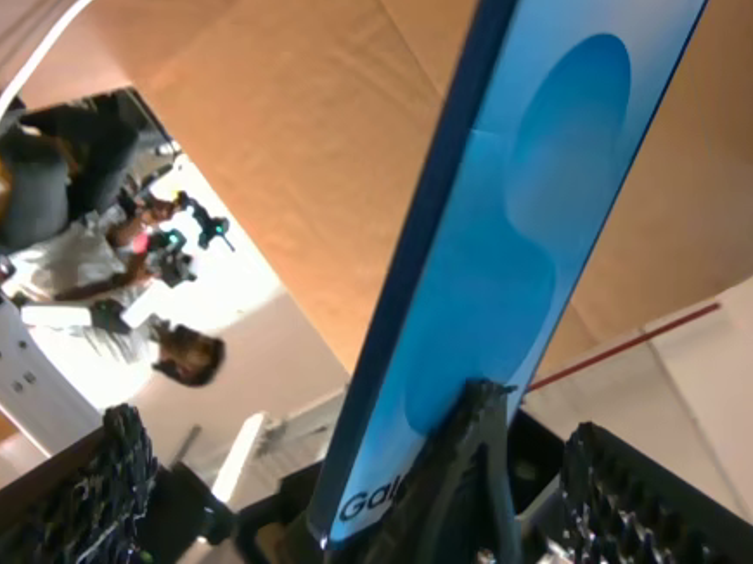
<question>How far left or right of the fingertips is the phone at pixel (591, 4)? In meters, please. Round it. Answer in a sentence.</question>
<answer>The left/right displacement of the phone at pixel (591, 4) relative to the tool tip is 0.05 meters right.</answer>
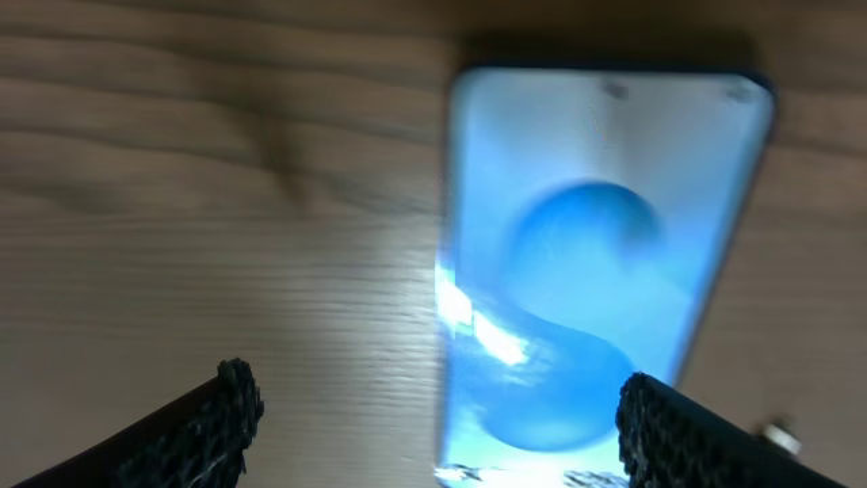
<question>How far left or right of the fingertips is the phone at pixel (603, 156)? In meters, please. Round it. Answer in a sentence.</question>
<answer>The left/right displacement of the phone at pixel (603, 156) relative to the tool tip is 0.04 meters right.</answer>
